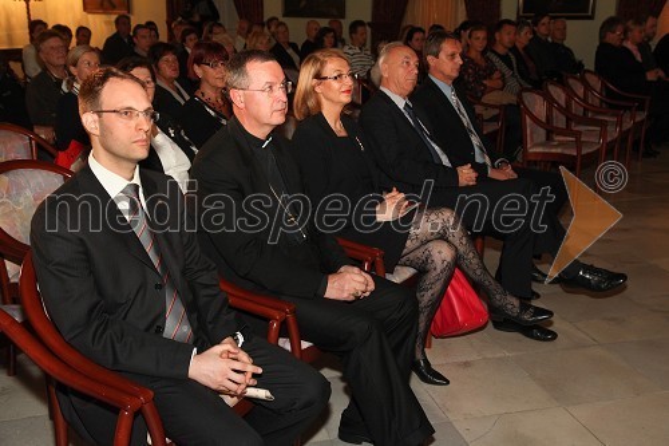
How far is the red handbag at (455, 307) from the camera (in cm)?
303.9
